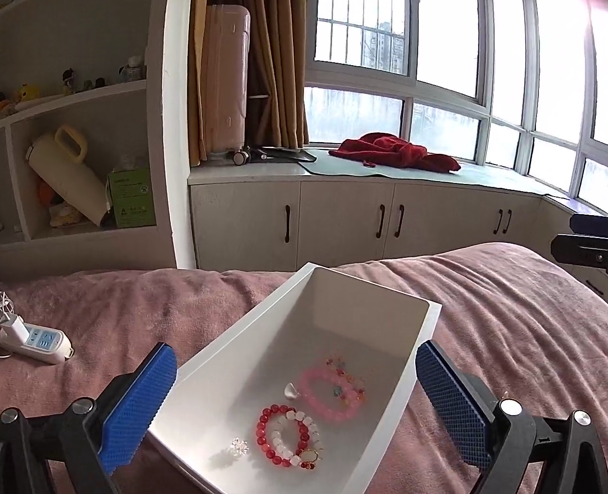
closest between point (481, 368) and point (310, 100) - Point (481, 368).
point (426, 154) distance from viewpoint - 1282mm.
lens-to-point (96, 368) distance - 305mm.
